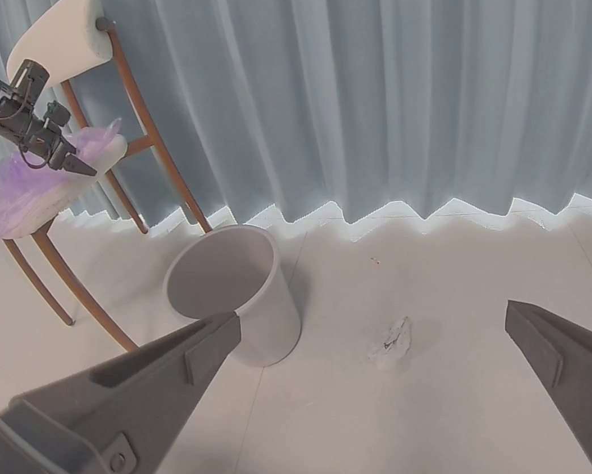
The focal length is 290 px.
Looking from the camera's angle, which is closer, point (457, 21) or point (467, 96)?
point (457, 21)

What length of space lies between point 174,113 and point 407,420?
35.11 inches

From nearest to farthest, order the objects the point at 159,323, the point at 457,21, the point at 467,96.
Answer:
1. the point at 457,21
2. the point at 467,96
3. the point at 159,323

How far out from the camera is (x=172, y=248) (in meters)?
0.942

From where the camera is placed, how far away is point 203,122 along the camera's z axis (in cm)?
77.4

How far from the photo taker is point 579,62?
0.368 m

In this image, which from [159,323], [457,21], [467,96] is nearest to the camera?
[457,21]

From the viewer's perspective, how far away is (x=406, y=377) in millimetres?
537

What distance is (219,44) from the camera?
2.136 ft

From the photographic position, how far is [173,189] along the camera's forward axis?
3.228 ft

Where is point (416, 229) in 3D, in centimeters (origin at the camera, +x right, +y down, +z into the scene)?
(33.6, -1.5, 78.2)

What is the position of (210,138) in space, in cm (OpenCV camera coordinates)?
(-25.0, -26.7, 80.7)

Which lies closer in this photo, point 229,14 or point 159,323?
point 229,14

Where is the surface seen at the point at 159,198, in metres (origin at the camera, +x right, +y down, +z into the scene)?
(-0.473, -0.113, 1.000)

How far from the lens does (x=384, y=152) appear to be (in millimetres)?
721

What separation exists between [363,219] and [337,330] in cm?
35.4

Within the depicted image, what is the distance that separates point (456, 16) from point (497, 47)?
0.116 metres

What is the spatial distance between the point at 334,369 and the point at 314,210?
49.0 cm

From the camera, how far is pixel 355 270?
29.18 inches

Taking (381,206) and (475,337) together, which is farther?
(381,206)

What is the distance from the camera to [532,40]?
38.0 centimetres

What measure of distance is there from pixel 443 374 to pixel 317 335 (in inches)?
10.82

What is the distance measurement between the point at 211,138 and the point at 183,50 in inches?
9.90
